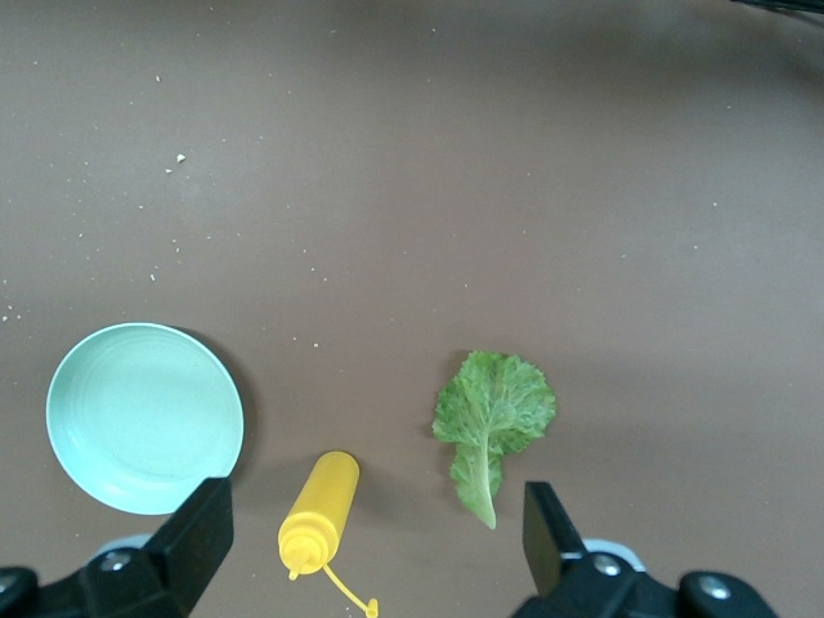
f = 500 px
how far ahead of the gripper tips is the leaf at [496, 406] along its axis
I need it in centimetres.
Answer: Approx. 32.4 centimetres.
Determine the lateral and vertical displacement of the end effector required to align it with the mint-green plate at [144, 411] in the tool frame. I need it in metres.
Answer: Left 0.268 metres and down 0.085 metres.
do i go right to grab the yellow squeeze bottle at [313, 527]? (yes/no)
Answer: No.
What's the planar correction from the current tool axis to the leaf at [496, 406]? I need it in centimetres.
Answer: Right 9.4 centimetres and down 7.3 centimetres.
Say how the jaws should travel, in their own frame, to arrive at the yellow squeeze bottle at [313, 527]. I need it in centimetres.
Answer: Left 6.4 centimetres, down 12.7 centimetres and forward 19.8 centimetres.
